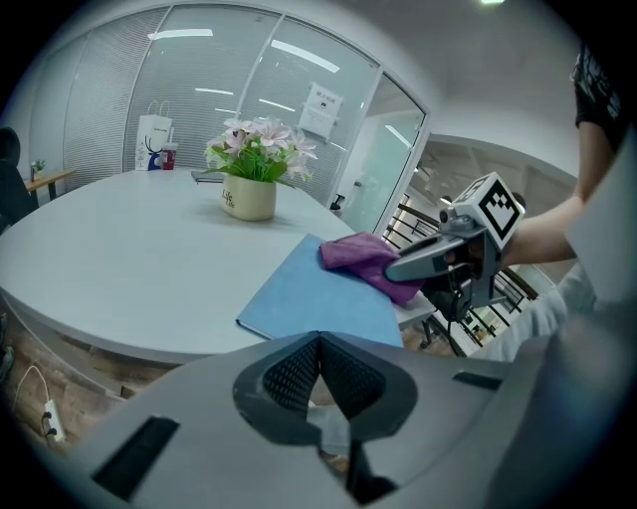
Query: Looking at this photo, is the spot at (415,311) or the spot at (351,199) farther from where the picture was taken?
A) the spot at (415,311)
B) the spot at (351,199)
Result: B
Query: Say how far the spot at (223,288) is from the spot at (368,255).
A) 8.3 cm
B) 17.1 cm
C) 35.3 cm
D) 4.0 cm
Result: B
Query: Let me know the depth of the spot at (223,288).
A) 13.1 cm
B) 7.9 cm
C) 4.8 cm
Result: A
